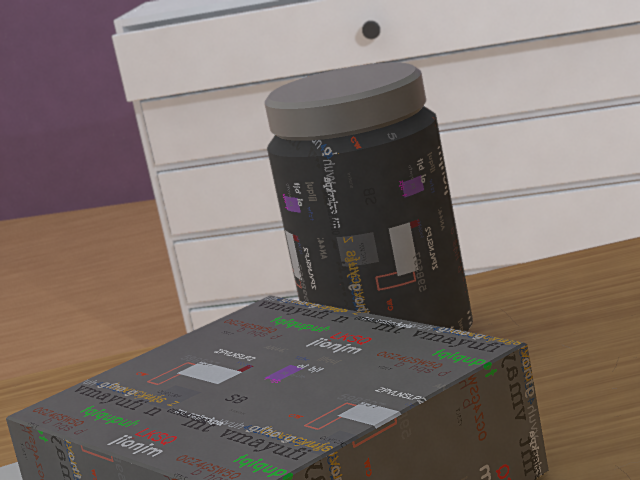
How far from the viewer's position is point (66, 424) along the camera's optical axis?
0.493 m

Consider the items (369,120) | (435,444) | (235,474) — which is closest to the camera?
(235,474)

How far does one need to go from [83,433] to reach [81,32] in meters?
3.305

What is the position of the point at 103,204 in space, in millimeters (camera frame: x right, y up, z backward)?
(-535, 88, -3835)

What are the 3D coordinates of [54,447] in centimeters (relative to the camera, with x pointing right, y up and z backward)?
(-8.4, -6.6, -49.1)

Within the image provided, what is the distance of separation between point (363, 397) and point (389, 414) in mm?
18

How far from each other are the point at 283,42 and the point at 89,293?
1030 mm

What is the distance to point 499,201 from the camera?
235.6 centimetres

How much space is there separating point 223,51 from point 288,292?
41.6 centimetres

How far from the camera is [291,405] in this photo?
0.472m

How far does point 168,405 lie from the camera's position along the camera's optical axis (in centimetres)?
49.2

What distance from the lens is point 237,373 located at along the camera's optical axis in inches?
19.96

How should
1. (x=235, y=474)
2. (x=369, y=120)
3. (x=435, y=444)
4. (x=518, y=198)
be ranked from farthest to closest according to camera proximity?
(x=518, y=198) → (x=369, y=120) → (x=435, y=444) → (x=235, y=474)

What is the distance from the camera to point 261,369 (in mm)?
506

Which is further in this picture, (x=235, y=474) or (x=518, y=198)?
(x=518, y=198)

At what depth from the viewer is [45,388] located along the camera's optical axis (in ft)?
2.188

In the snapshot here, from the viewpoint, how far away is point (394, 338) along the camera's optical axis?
0.509 meters

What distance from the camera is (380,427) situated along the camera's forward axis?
44.6cm

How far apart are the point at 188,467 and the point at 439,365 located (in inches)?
3.42

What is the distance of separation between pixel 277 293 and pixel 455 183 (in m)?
0.349

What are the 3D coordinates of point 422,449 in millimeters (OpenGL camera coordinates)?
(30, -62, -458)

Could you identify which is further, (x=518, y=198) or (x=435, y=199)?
(x=518, y=198)

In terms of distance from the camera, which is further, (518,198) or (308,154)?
(518,198)
